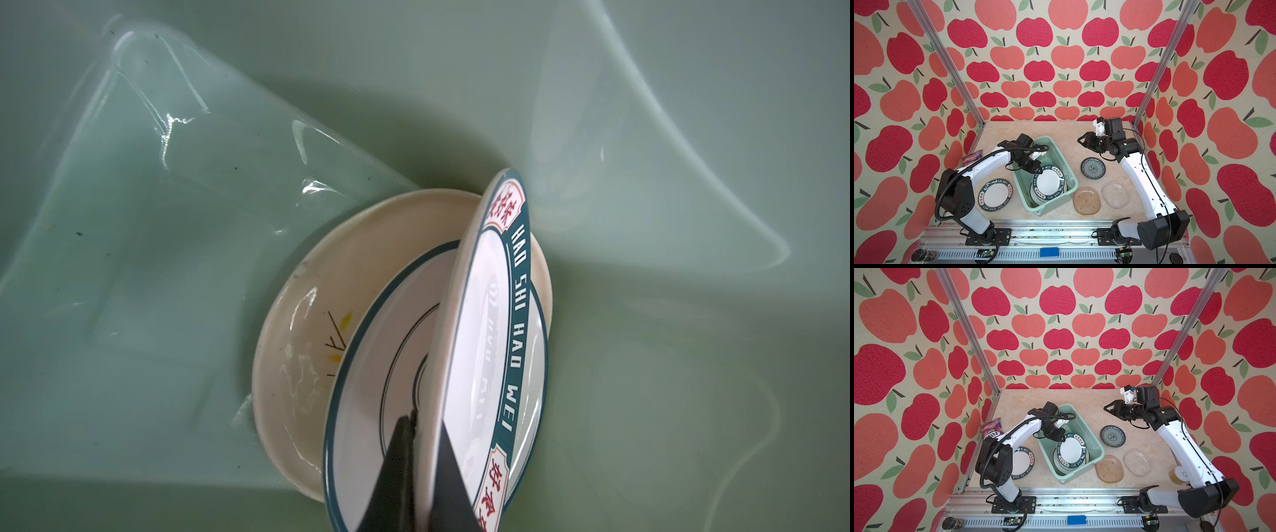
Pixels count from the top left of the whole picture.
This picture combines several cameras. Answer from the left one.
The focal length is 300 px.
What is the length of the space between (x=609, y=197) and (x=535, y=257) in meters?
0.080

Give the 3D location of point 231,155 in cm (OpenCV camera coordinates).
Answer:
(-9.6, -5.0, 15.2)

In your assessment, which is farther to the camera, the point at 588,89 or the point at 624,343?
the point at 624,343

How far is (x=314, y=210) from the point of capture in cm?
17.4

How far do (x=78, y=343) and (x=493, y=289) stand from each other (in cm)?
19.1

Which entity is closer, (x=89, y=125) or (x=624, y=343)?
(x=89, y=125)

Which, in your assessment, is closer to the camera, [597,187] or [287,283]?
[597,187]

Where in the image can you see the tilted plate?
(517,323)

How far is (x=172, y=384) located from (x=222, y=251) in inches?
2.70

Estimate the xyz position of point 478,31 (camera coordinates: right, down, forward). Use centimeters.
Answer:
(1.6, -5.9, 8.2)

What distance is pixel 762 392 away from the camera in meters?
0.149

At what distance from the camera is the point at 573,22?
72 millimetres

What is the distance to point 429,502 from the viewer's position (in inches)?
2.46

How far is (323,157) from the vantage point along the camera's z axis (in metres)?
0.172

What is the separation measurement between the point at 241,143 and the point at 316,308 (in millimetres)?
89

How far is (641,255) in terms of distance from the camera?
6.58 inches

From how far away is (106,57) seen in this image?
0.420 feet

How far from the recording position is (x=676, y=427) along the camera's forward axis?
0.173 meters
